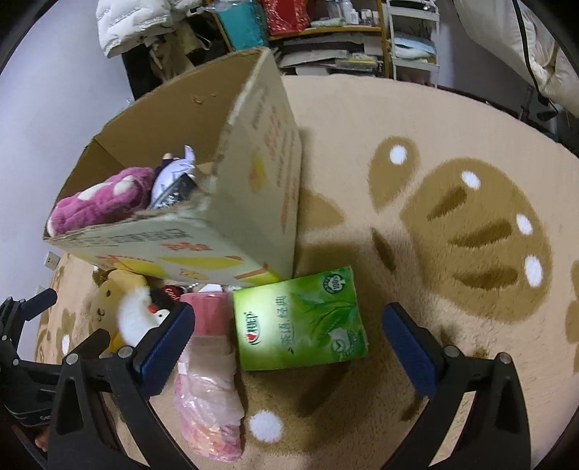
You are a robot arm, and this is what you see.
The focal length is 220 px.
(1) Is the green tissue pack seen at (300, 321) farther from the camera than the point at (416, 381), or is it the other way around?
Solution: The green tissue pack seen at (300, 321) is farther.
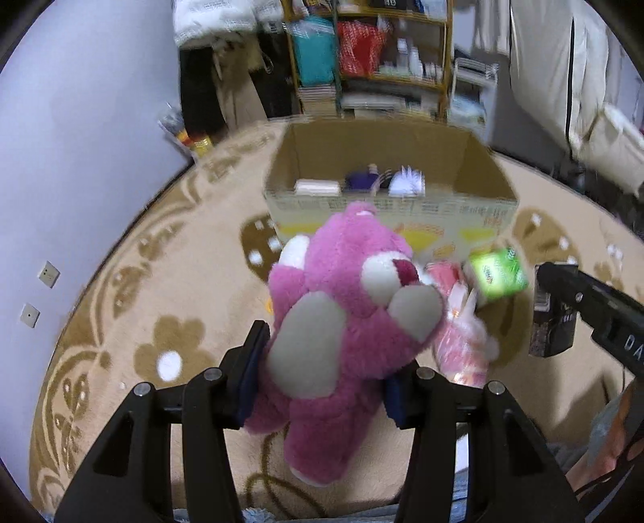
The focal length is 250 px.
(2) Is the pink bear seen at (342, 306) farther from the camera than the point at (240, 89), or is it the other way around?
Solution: The point at (240, 89) is farther.
